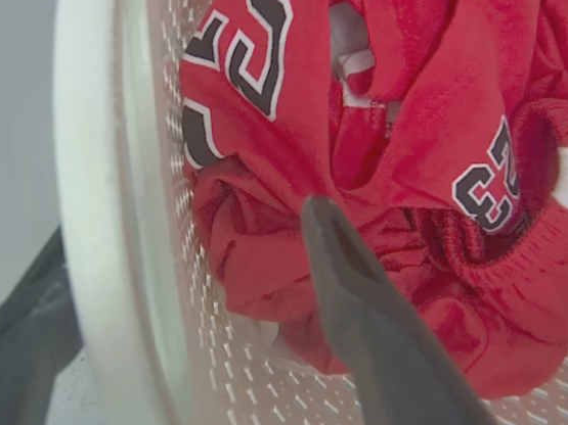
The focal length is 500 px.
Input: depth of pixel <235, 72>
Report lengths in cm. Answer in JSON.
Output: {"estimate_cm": 19.4}
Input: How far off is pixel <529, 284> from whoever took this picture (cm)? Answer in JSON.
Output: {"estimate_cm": 21.2}
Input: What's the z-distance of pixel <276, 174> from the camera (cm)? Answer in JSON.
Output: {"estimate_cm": 19.6}
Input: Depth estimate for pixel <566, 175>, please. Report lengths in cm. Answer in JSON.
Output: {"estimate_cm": 19.8}
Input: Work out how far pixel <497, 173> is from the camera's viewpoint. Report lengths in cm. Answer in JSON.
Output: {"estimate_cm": 20.3}
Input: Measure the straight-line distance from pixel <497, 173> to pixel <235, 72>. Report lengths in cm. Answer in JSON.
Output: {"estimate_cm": 10.8}
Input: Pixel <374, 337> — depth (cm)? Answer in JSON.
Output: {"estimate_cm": 7.5}
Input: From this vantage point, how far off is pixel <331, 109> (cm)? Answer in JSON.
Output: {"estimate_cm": 19.3}
